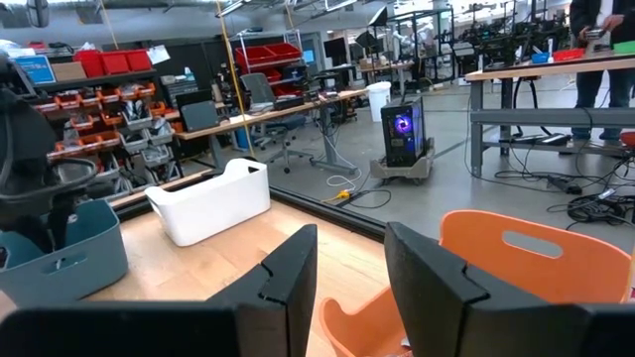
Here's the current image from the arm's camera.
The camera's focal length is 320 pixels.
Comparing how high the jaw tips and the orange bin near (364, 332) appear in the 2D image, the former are higher.
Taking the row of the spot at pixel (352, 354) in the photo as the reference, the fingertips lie above it.
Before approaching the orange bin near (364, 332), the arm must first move 26 mm to the right and 154 mm down.
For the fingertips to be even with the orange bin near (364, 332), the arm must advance 107 mm.
